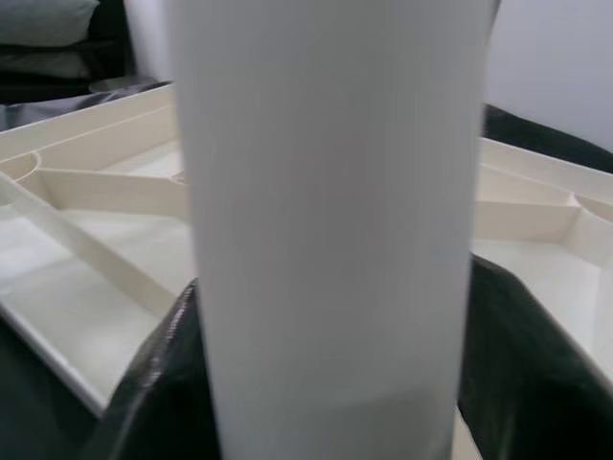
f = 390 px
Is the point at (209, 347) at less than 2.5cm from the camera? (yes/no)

No.

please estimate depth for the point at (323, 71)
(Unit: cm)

4.5

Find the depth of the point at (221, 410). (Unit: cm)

6.1

